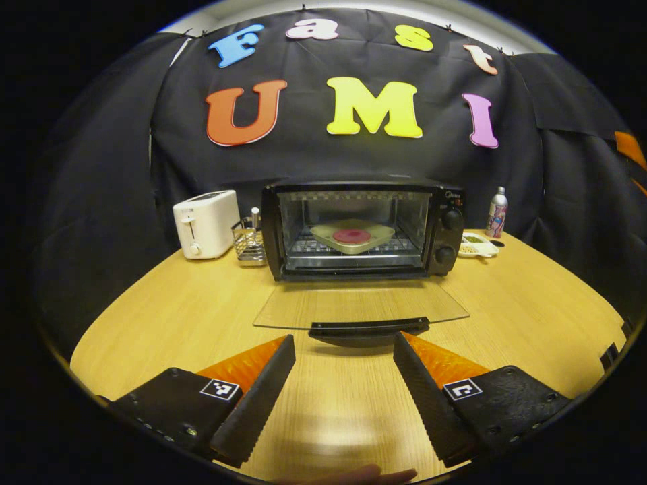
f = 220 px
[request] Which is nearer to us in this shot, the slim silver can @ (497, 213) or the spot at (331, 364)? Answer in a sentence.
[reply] I'd say the spot at (331, 364).
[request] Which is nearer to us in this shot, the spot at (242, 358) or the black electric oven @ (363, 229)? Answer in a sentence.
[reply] I'd say the spot at (242, 358).
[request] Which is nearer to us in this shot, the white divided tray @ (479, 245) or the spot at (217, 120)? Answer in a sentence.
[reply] I'd say the white divided tray @ (479, 245).
